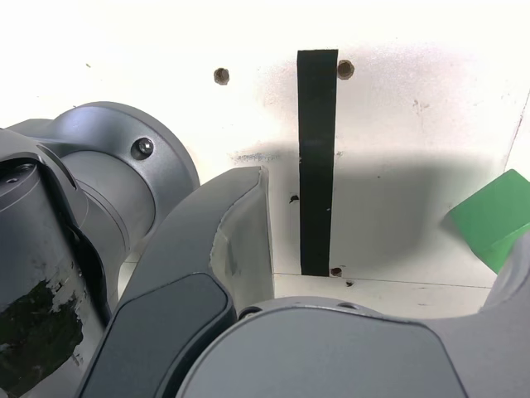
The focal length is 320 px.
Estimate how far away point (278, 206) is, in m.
0.209
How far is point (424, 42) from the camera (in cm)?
15.0
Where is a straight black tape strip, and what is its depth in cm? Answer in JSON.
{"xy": [317, 65], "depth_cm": 16.3}
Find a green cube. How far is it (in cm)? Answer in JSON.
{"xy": [492, 217], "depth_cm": 16.5}
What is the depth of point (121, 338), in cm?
6.4
